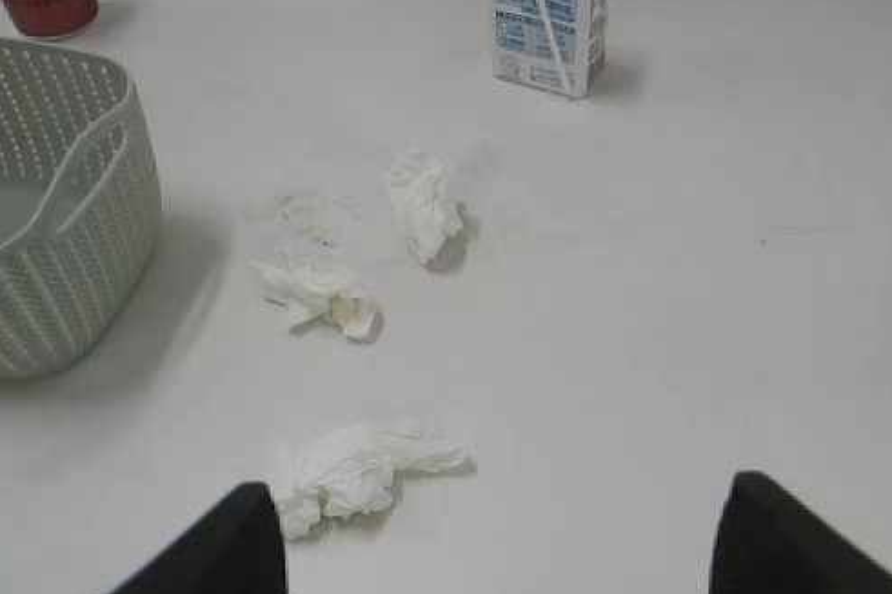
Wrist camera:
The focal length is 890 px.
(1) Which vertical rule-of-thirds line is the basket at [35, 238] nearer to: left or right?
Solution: left
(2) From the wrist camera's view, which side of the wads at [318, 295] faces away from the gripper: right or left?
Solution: left
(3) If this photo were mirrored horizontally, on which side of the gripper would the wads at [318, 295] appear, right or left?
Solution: right
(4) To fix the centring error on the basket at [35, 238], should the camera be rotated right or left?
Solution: left
